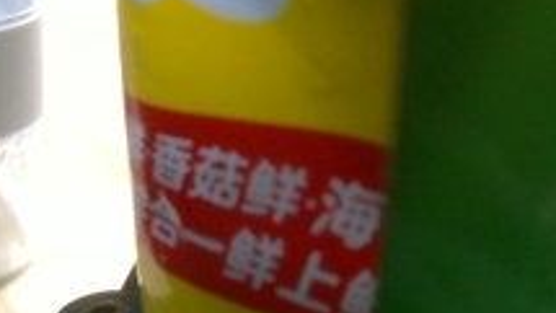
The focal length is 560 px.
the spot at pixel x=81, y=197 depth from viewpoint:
25.6 cm
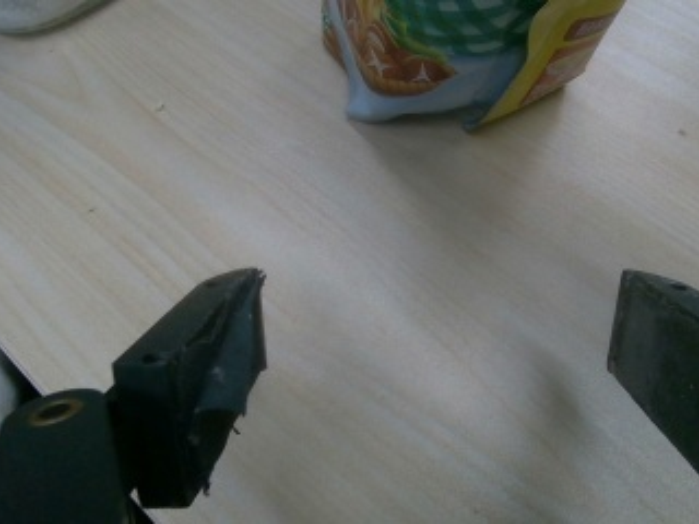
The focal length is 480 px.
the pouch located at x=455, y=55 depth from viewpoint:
12.5 cm
